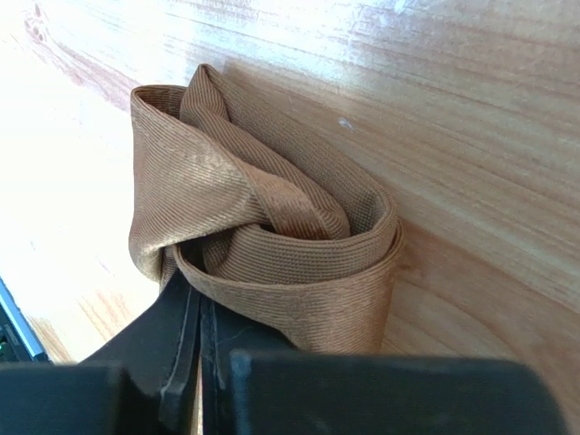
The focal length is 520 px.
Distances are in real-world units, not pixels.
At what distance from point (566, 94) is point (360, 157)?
0.038m

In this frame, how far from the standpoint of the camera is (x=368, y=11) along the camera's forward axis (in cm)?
9.5

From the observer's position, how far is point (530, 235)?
8.7cm

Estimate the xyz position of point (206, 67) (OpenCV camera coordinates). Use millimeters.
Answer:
(-22, -39, 131)

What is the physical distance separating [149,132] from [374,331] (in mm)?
69

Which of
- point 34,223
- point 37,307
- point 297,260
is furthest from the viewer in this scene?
point 37,307

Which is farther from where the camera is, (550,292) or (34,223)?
(34,223)

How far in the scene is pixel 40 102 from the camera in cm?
23.7

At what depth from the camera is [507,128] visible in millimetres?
85

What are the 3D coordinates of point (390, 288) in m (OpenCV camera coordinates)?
(0.019, 0.014, 0.106)

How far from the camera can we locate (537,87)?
0.080 metres

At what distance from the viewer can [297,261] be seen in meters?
0.098

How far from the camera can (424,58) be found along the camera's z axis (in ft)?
0.299

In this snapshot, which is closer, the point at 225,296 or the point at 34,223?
the point at 225,296

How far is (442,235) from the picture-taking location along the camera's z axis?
99 millimetres

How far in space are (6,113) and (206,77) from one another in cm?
21.9

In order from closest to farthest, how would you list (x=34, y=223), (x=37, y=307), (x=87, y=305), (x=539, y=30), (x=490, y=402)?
(x=490, y=402) → (x=539, y=30) → (x=87, y=305) → (x=34, y=223) → (x=37, y=307)

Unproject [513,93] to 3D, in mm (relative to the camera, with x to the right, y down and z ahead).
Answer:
(33, -18, 83)

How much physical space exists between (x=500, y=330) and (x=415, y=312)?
0.017m

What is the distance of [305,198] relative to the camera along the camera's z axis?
10.4cm

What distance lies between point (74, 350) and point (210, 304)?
0.264 meters

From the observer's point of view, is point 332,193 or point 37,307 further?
point 37,307

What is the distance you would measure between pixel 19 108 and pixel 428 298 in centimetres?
25.2
